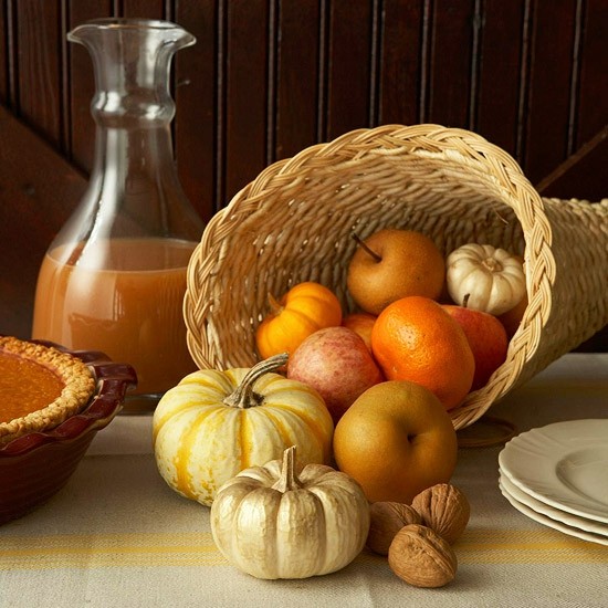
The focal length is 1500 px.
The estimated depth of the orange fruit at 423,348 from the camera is 0.917 m.
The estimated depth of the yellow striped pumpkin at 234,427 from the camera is 0.852 m.
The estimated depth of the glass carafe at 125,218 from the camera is 1.040 m.
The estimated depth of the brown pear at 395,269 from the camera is 1.022 m.
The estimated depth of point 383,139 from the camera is 0.979 m.
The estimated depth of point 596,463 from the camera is 0.879 m.
